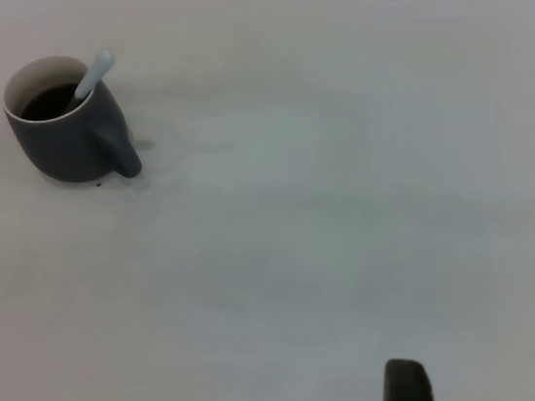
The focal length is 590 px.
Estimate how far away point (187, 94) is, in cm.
63.4
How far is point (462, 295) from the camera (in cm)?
51.5
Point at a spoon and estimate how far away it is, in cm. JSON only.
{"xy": [96, 72], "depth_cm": 50.9}
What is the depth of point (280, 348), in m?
0.493
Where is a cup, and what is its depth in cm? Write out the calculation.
Pixel: (62, 146)
Edge pixels: (24, 148), (116, 102)
Span in pixels = √((116 - 24)² + (148 - 102)²) = 103 px
Real span ≈ 9.3 cm
Distance from the camera = focal length · real span / span in pixels = 590 · 9.3 / 103 = 53.3 cm
